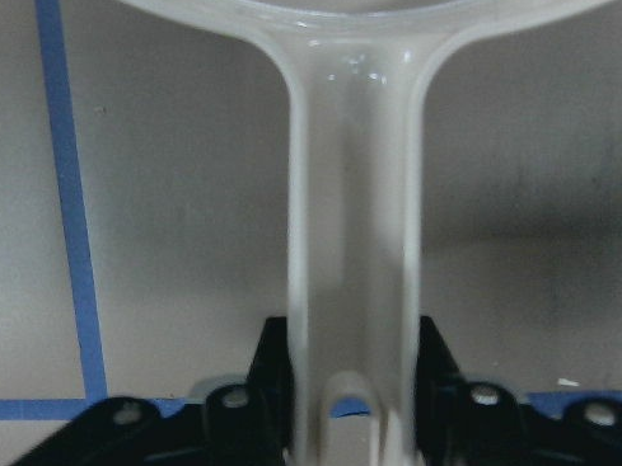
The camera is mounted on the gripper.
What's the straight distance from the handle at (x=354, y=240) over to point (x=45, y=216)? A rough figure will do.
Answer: My estimate is 146 millimeters.
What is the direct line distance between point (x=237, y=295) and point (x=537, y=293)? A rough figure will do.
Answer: Approximately 117 millimeters.
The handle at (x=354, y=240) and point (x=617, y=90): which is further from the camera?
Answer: point (x=617, y=90)
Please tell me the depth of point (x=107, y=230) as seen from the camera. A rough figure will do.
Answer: It's roughly 237 millimeters from the lens.
